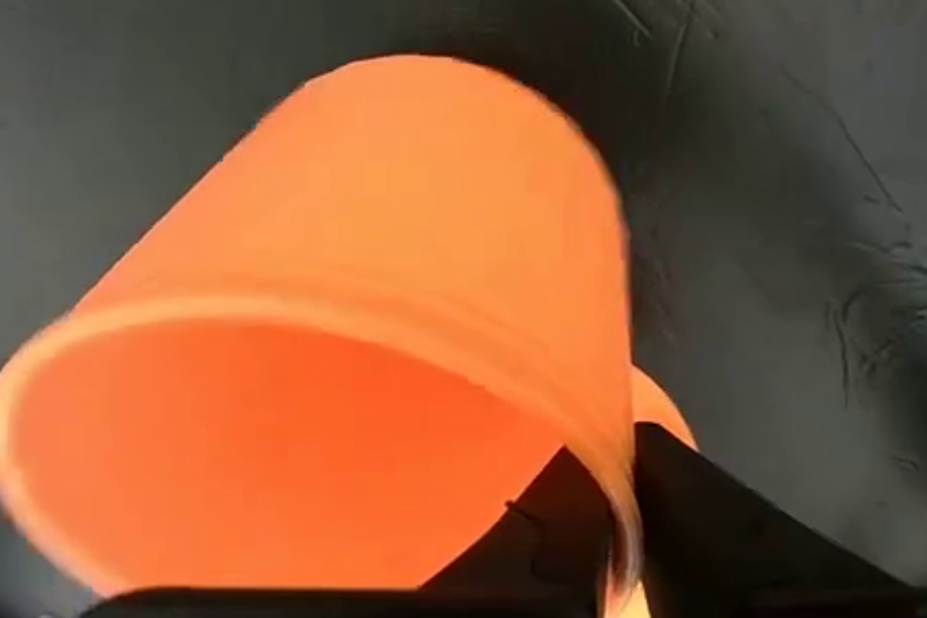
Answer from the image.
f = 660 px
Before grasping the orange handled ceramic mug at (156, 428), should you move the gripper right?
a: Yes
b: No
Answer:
b
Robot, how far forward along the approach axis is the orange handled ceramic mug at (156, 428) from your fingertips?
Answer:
0.006 metres
